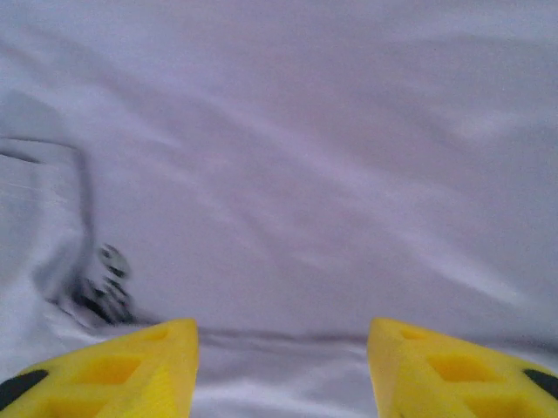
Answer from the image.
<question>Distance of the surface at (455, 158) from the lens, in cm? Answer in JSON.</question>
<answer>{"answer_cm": 15.0}</answer>
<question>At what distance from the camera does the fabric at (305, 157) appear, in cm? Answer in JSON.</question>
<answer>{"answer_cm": 16.3}</answer>
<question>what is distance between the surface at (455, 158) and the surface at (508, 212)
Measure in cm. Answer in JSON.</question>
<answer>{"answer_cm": 3.3}</answer>
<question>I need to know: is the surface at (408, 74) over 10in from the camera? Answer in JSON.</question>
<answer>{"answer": false}</answer>
